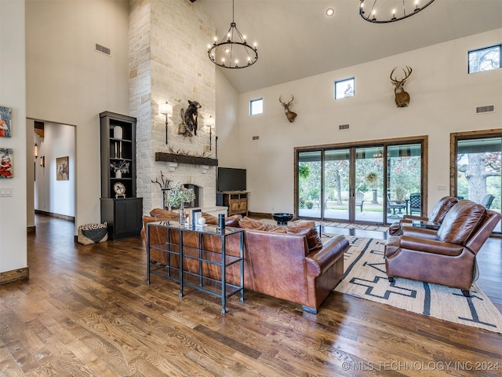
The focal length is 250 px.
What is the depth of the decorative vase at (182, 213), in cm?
315.2
